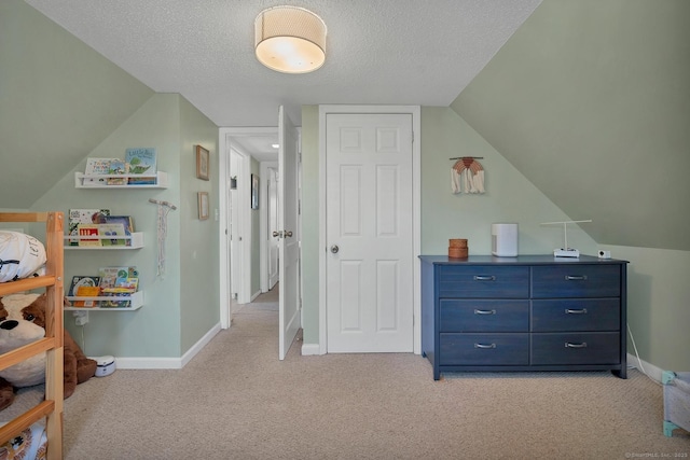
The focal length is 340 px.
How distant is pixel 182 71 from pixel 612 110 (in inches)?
98.0

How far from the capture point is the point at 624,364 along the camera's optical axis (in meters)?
2.29

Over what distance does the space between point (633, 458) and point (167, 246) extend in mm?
3023

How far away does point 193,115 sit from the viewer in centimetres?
280

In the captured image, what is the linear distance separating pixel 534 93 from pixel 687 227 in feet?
3.72

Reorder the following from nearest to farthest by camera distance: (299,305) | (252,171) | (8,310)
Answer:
(8,310), (299,305), (252,171)

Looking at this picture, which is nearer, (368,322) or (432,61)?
(432,61)

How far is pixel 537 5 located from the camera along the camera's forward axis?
1556 mm

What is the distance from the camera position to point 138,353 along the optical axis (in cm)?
258

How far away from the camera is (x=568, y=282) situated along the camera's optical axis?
2.30m

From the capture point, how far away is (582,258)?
8.27 feet

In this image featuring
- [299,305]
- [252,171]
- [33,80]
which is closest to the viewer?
[33,80]

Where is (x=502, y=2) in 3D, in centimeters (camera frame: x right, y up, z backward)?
(72, 104, -154)

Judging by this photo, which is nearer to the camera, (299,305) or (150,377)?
(150,377)

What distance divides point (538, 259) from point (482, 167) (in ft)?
2.80

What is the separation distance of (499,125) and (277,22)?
1762 mm

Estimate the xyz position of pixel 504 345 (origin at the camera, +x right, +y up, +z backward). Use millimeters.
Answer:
(1090, -791, -2311)

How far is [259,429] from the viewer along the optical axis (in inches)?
71.2

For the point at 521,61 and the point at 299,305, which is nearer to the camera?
the point at 521,61

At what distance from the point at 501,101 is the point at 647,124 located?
0.84m

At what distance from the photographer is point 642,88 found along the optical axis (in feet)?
4.97

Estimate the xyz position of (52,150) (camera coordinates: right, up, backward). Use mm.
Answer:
(-1900, 518, -2188)

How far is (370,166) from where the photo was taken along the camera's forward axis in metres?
2.81
